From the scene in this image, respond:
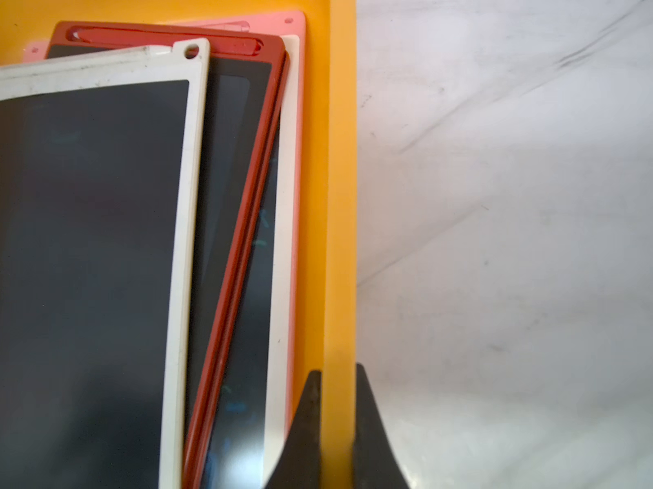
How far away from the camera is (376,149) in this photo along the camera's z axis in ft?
0.514

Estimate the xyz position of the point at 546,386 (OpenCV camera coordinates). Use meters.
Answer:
(0.107, 0.064, 0.135)

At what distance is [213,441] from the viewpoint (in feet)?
0.378

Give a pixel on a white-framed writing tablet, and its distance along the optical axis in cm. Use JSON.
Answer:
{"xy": [67, 253], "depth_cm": 12.2}

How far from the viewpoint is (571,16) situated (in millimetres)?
158

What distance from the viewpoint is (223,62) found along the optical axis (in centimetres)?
12.7

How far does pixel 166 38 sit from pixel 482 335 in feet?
0.688

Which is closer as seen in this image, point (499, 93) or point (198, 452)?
point (198, 452)

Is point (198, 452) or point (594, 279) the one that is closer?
point (198, 452)

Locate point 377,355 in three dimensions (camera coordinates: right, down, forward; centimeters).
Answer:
(2.6, 5.3, 14.3)

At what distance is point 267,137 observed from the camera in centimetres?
12.3

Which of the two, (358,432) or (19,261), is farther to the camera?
(19,261)

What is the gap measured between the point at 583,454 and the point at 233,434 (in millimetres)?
160

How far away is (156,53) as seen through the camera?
0.422 feet

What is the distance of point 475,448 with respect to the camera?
134 mm

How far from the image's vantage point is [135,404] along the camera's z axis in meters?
0.117

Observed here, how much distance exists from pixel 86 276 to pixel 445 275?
17.0cm

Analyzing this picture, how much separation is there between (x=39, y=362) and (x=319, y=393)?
0.127 m
